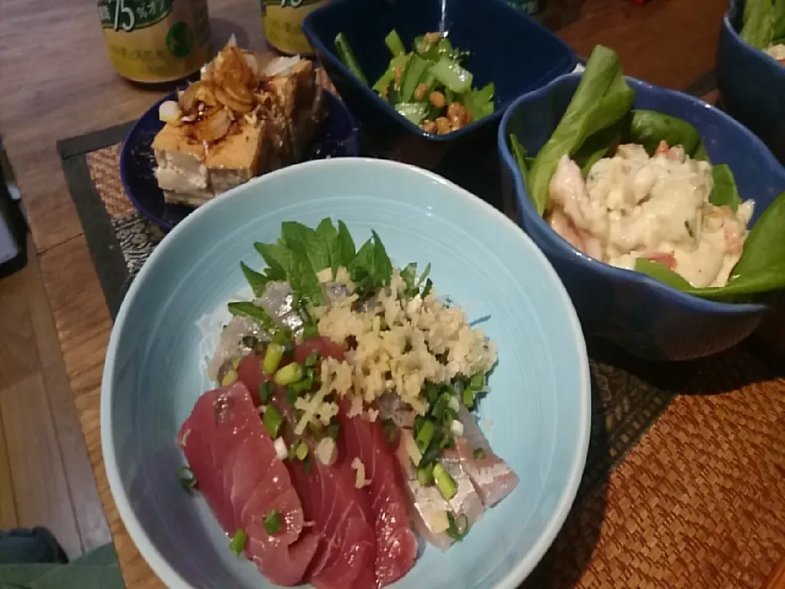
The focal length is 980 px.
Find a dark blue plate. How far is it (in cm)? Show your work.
Pixel: (145, 159)
Endpoints: (120, 177), (356, 128)
Span in the image = sqrt((356 - 120)^2 + (177 - 128)^2) = 241 px
Physical span ≈ 12.7 cm
Distance from the camera = focal length * physical span / span in the image = 980 * 12.7 / 241 = 51.6 cm
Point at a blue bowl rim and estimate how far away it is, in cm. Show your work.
Pixel: (593, 262)
Endpoints: (509, 107), (750, 313)
Span in the image = sqrt((750 - 509)^2 + (313 - 107)^2) = 317 px
Physical span ≈ 12.8 cm
Distance from the camera = focal length * physical span / span in the image = 980 * 12.8 / 317 = 39.6 cm
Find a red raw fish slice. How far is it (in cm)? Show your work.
Pixel: (217, 443)
Endpoints: (222, 388), (222, 527)
Span in the image = 527 - 388 = 139 px
Physical span ≈ 5.7 cm
Distance from the camera = focal length * physical span / span in the image = 980 * 5.7 / 139 = 40.2 cm
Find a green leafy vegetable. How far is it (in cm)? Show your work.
Pixel: (582, 119)
Endpoints: (531, 199), (618, 60)
Span in the image = sqrt((618 - 531)^2 + (199 - 60)^2) = 164 px
Physical span ≈ 7.7 cm
Distance from the camera = focal length * physical span / span in the image = 980 * 7.7 / 164 = 46.0 cm
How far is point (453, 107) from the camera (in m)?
0.539
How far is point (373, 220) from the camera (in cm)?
48.5
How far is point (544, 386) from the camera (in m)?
0.419
